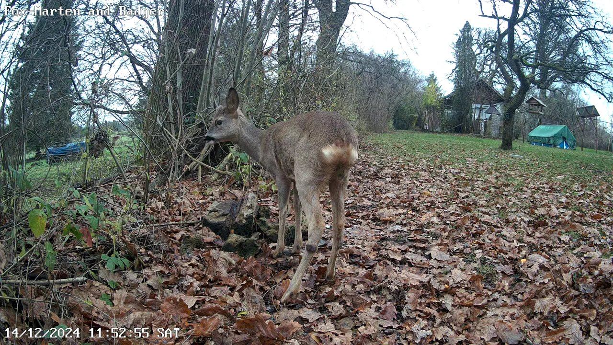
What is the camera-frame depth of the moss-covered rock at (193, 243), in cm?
434.4
